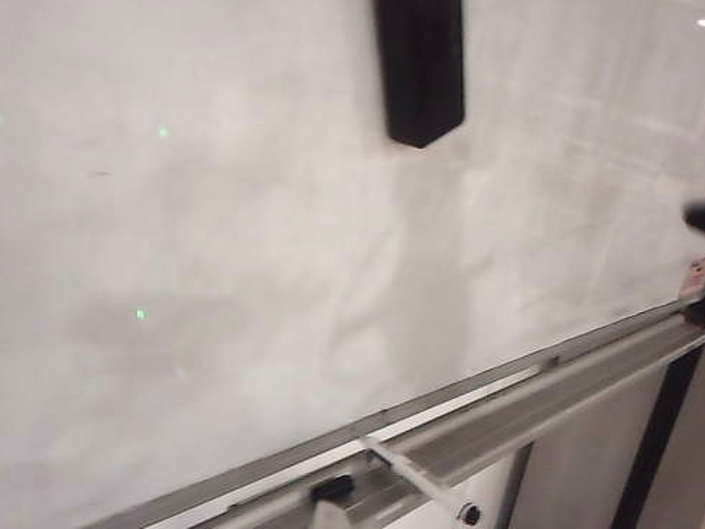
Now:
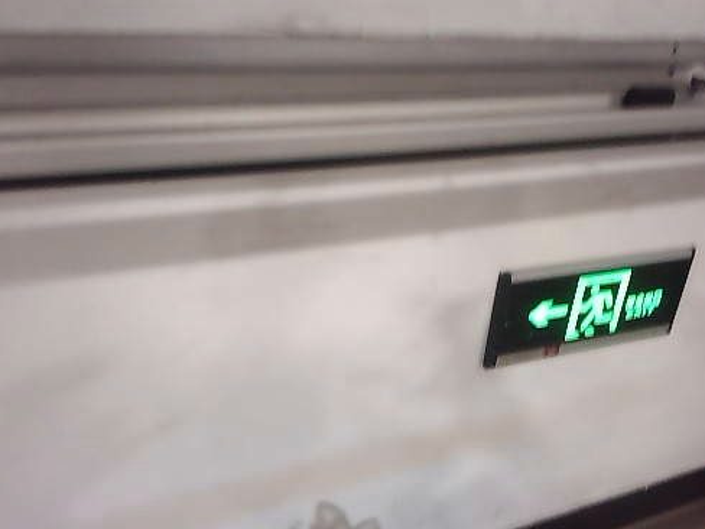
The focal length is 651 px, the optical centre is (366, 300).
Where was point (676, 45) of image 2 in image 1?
[354, 427]
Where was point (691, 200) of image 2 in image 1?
hidden
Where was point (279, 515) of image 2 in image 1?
out of view
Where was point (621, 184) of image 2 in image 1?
hidden
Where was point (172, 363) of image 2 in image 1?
out of view
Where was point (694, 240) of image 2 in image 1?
hidden
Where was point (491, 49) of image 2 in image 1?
[188, 496]
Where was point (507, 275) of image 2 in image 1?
hidden
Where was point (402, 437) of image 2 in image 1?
out of view
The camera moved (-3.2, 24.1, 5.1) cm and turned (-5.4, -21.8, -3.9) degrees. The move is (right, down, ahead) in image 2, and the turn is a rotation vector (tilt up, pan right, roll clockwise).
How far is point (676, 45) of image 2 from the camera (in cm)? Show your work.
Match in image 1: (354, 427)
Lens distortion: small
Corrected for the turn = (354, 427) rotated by (5.4, 21.8, 3.9) degrees = (604, 377)
Parallax in y = 377 − 45 = 332 px
Pixels from centre = 377 − 300 = 77 px
Depth = (focal length × move down − pixels from centre × move ahead) ÷ parallax = (651 × 24.1 − 77 × 5.1) ÷ 332 = (15689.1 − 392.7) ÷ 332 = 15296.4 ÷ 332 = 46.1 cm
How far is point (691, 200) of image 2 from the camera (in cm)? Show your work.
Match in image 1: hidden, so can't triangulate
Depth ≈ 95.1 cm
